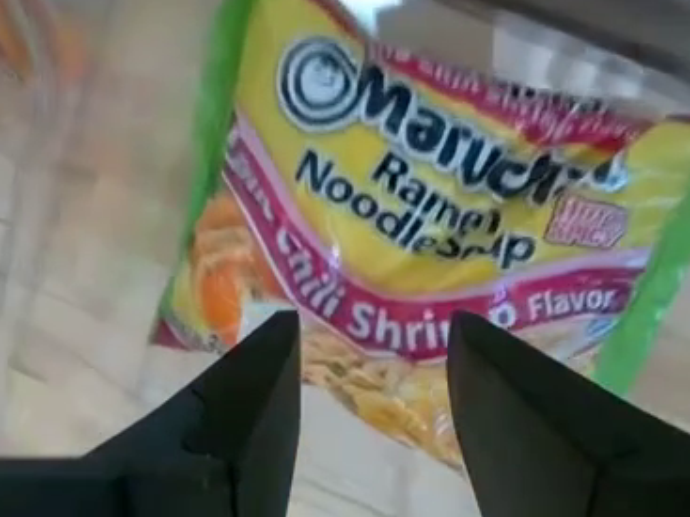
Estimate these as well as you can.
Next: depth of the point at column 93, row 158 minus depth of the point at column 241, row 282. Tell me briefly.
About 1.6 inches.

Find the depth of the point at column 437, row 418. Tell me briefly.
Estimated at 6.2 inches.

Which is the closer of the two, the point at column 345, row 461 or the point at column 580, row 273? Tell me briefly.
Going with the point at column 580, row 273.

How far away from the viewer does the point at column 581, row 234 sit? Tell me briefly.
Somewhere near 5.9 inches.

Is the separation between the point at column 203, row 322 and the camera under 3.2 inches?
No

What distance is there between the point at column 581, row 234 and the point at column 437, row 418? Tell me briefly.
2.3 inches

